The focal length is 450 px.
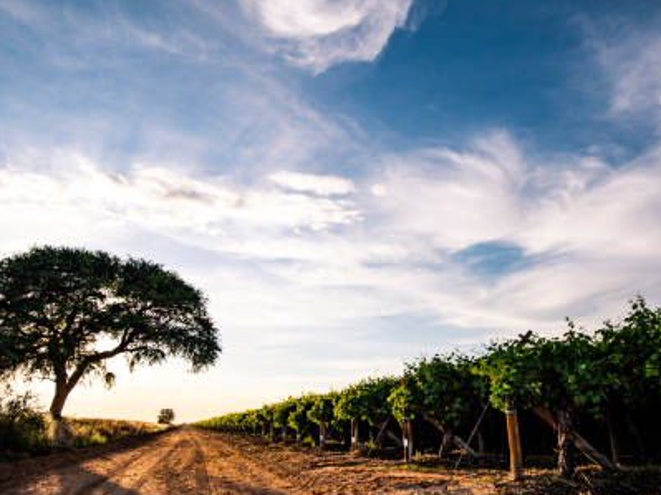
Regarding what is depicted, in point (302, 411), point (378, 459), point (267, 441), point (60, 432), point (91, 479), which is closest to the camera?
point (91, 479)

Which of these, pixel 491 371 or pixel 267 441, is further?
pixel 267 441

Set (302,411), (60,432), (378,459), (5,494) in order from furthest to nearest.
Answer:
1. (302,411)
2. (60,432)
3. (378,459)
4. (5,494)

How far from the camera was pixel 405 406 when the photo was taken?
51.1 feet

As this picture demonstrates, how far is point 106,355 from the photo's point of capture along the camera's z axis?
91.8 ft

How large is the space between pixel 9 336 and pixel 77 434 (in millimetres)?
6713

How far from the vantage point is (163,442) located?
1197 inches

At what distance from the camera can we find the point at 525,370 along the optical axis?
10.6 metres

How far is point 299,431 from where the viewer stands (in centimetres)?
3045

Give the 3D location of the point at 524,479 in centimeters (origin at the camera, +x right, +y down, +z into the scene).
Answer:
(432, 518, 977)

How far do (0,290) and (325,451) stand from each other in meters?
19.6

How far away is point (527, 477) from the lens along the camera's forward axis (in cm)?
997

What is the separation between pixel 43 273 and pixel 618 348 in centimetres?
2753

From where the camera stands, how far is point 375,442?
66.8 feet

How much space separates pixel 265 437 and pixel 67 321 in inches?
827

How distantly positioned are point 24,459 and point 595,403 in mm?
17958

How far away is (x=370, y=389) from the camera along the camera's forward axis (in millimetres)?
19929

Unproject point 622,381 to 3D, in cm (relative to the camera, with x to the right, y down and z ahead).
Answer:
(652, 302, 978)

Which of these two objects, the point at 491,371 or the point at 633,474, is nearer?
the point at 633,474

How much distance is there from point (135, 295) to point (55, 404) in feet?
23.6

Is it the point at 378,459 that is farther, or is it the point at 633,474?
the point at 378,459

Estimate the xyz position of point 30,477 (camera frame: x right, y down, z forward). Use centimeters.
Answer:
(-753, 584, 1150)

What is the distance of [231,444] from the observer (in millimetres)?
29993
